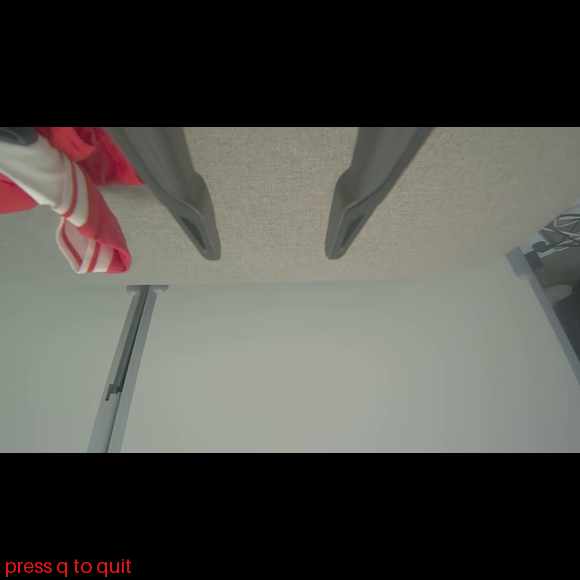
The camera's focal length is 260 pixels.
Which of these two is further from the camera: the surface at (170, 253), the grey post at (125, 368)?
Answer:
The grey post at (125, 368) is farther.
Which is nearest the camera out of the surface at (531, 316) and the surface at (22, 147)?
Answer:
The surface at (22, 147) is nearer the lens.
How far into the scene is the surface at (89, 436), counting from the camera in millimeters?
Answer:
Around 545 millimetres.
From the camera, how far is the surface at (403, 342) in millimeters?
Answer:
About 616 millimetres.
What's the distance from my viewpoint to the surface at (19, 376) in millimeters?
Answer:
It's roughly 585 millimetres from the lens.
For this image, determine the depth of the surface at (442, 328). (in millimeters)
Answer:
626 millimetres or so.
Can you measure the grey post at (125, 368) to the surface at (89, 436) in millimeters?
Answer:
Roughly 153 millimetres.
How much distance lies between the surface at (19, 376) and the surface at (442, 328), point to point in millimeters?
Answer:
The distance is about 1022 millimetres.
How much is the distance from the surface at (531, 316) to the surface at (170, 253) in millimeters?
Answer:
Close to 779 millimetres.
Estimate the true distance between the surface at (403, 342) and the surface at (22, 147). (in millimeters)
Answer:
About 663 millimetres, straight-line.
